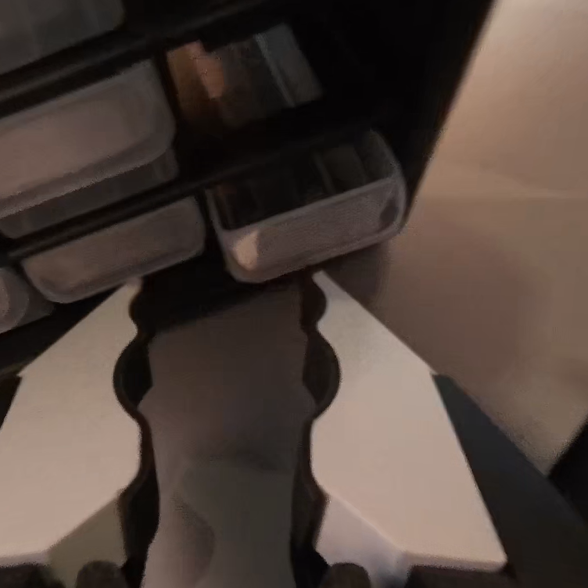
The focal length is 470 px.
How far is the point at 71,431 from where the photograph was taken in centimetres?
7.3

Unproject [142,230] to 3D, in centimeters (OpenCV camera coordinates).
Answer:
(-4.4, -1.8, 12.8)

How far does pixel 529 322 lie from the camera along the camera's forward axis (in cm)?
19.0

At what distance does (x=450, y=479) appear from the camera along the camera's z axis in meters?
0.074

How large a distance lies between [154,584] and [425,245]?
163mm

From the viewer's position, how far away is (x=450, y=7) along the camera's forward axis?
103 mm

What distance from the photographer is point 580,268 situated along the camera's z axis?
0.653 ft

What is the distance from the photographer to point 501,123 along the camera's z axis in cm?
22.7

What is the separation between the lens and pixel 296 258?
0.148m

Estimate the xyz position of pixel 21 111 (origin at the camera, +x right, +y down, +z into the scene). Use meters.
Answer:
(-0.053, -0.035, 0.086)

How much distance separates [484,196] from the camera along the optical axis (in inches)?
8.34

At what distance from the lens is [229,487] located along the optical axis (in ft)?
0.530

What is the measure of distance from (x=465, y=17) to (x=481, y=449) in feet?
0.278

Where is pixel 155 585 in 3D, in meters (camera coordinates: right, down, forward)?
(-0.048, 0.100, 0.148)
